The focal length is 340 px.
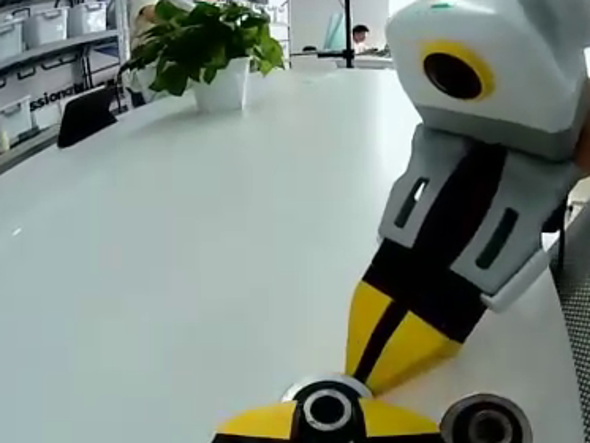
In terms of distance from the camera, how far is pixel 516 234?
0.11 m

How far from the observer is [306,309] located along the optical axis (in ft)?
0.64

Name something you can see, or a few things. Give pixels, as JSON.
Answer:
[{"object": "black band", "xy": [328, 415]}]

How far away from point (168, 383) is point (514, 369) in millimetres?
185

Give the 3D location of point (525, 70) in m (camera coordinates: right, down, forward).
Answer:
(0.070, -0.051, 0.080)

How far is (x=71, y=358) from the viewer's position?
170 mm

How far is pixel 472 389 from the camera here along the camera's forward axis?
0.432 ft

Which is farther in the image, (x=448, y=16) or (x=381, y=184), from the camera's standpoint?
(x=381, y=184)

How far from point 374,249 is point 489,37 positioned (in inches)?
7.12

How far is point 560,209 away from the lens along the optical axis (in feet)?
0.34

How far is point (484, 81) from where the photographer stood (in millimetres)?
93

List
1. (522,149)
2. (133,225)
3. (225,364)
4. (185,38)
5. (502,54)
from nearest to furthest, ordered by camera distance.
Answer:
(502,54) < (522,149) < (225,364) < (133,225) < (185,38)

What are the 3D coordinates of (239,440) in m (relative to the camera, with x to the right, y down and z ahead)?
(-0.018, 0.061, 0.079)

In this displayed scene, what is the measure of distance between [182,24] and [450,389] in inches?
33.40

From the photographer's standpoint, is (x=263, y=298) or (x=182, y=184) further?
(x=182, y=184)

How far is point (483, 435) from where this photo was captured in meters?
0.10

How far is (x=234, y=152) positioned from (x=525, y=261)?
0.43m

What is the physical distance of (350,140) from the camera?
48.8 centimetres
